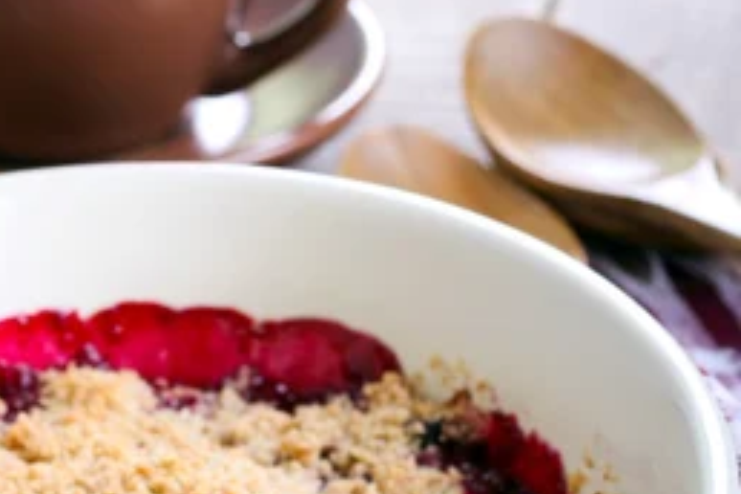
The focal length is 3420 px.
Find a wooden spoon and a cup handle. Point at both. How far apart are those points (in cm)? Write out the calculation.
Wooden spoon: pixel (455, 182), depth ~ 76.0 cm
Cup handle: pixel (305, 18), depth ~ 77.4 cm
Difference across the image ~ 5.1 cm
Depth difference = 77.4 - 76.0 = 1.4 cm
Total distance = sqrt(difference across the image**2 + depth difference**2) = sqrt(5.1**2 + 1.4**2) = 5.3 cm
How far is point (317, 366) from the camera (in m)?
0.695
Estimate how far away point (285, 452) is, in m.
0.672
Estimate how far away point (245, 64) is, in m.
0.783
